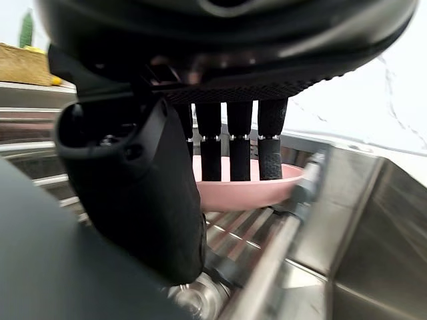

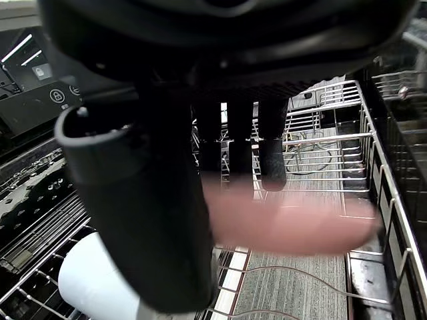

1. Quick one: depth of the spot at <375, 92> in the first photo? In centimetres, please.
36.1cm.
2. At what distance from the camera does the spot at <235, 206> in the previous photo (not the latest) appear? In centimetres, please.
9.7cm.
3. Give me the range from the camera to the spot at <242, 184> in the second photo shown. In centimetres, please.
10.9cm.
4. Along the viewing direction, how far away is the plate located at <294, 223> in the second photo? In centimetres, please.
8.5cm.
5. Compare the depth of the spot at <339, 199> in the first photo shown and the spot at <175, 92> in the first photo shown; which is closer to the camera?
The spot at <175, 92> in the first photo shown.
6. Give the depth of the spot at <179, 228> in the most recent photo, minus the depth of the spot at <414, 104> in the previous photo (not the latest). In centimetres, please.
-27.1cm.
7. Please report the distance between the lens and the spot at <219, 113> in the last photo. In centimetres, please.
11.4cm.
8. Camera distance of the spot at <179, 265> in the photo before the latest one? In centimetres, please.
7.1cm.
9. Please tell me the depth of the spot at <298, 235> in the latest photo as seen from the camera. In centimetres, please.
8.4cm.
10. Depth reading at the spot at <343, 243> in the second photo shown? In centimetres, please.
8.5cm.
